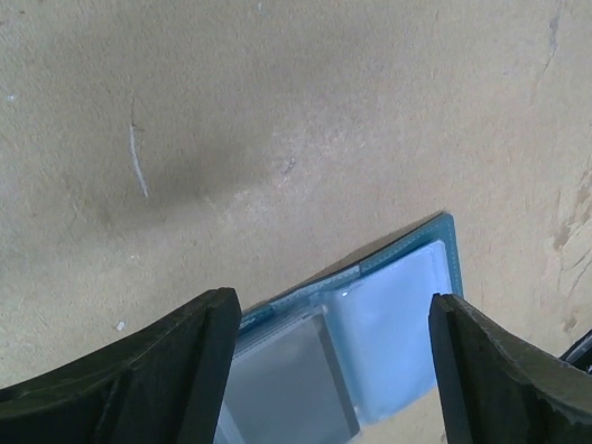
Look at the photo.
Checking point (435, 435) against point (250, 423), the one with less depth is point (250, 423).
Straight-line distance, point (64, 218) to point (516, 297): 25.0 cm.
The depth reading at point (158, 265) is 19.1 cm.
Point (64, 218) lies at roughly 17.2 cm from the camera.
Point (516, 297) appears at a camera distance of 28.9 cm.
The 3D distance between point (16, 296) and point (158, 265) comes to 4.6 cm.
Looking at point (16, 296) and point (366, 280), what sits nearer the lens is point (16, 296).
